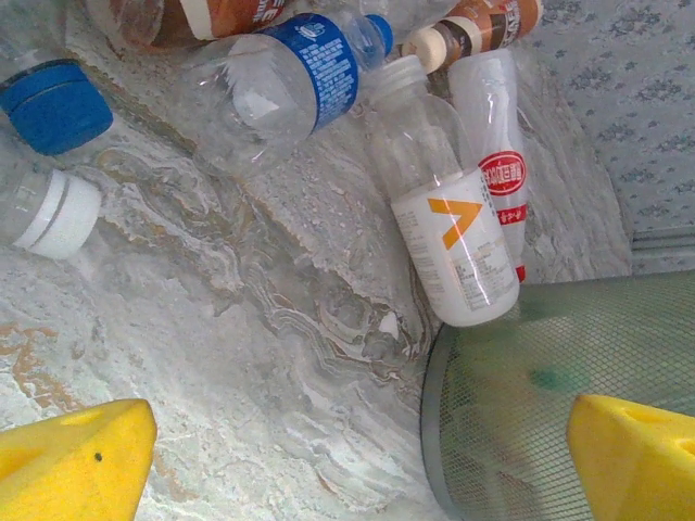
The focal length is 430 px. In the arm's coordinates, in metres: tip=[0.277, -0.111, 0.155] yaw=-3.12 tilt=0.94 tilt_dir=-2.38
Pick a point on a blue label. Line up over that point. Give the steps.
Blue label: pixel (312, 37)
Spot straight below the gripper: (139, 366)
Gap right in the picture ≈ 0.049 m
Gap up in the picture ≈ 0.157 m
Picture right, in the arm's axes = (cos(yaw), sin(yaw)) = (cos(-3.12), sin(-3.12)) = (-1.000, -0.022)
Picture up, in the arm's axes = (-sin(yaw), cos(yaw)) = (0.022, -1.000)
Move = gap right × picture right + gap up × picture up = 0.049 × (-1.000, -0.022) + 0.157 × (0.022, -1.000) = (-0.046, -0.158) m
New position = tip + move = (0.277, -0.111) + (-0.046, -0.158) = (0.231, -0.269) m
Length of the move = √((-0.046)² + (-0.158)²) = 0.165 m
Lined up before the move (within 0.02 m)? 0.165 ≥ 0.02, so no
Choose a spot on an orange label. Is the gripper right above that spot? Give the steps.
Orange label: pixel (467, 212)
Spot straight below the gripper: (139, 366)
Gap right in the picture ≈ 0.173 m
Gap up in the picture ≈ 0.090 m
Picture right, in the arm's axes = (cos(yaw), sin(yaw)) = (cos(-3.12), sin(-3.12)) = (-1.000, -0.022)
Picture up, in the arm's axes = (-sin(yaw), cos(yaw)) = (0.022, -1.000)
Move = gap right × picture right + gap up × picture up = 0.173 × (-1.000, -0.022) + 0.090 × (0.022, -1.000) = (-0.171, -0.094) m
New position = tip + move = (0.277, -0.111) + (-0.171, -0.094) = (0.106, -0.205) m
Length of the move = √((-0.171)² + (-0.094)²) = 0.195 m
Lined up (within 0.02 m)? 0.195 ≥ 0.02, so no
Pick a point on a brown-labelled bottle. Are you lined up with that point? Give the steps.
Brown-labelled bottle: pixel (479, 26)
Spot straight below the gripper: (139, 366)
Gap right in the picture ≈ 0.227 m
Gap up in the picture ≈ 0.258 m
Picture right, in the arm's axes = (cos(yaw), sin(yaw)) = (cos(-3.12), sin(-3.12)) = (-1.000, -0.022)
Picture up, in the arm's axes = (-sin(yaw), cos(yaw)) = (0.022, -1.000)
Move = gap right × picture right + gap up × picture up = 0.227 × (-1.000, -0.022) + 0.258 × (0.022, -1.000) = (-0.221, -0.263) m
New position = tip + move = (0.277, -0.111) + (-0.221, -0.263) = (0.056, -0.374) m
Length of the move = √((-0.221)² + (-0.263)²) = 0.344 m
Lined up (within 0.02 m)? 0.344 ≥ 0.02, so no
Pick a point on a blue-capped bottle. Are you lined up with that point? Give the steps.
Blue-capped bottle: pixel (262, 89)
Spot straight below the gripper: (139, 366)
Gap right in the picture ≈ 0.024 m
Gap up in the picture ≈ 0.121 m
Picture right, in the arm's axes = (cos(yaw), sin(yaw)) = (cos(-3.12), sin(-3.12)) = (-1.000, -0.022)
Picture up, in the arm's axes = (-sin(yaw), cos(yaw)) = (0.022, -1.000)
Move = gap right × picture right + gap up × picture up = 0.024 × (-1.000, -0.022) + 0.121 × (0.022, -1.000) = (-0.021, -0.122) m
New position = tip + move = (0.277, -0.111) + (-0.021, -0.122) = (0.256, -0.233) m
Length of the move = √((-0.021)² + (-0.122)²) = 0.124 m
Lined up (within 0.02 m)? 0.124 ≥ 0.02, so no
